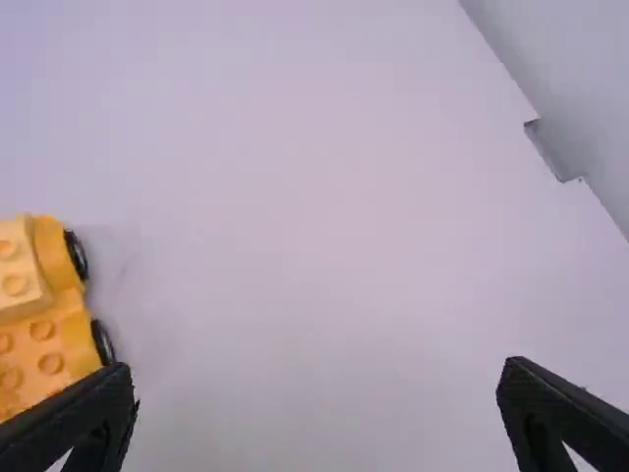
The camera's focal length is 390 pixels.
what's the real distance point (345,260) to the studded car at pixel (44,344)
roughly 16.3 cm

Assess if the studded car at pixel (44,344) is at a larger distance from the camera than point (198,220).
no

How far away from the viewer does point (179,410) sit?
roughly 19.1 cm

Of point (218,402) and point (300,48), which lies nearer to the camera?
point (218,402)

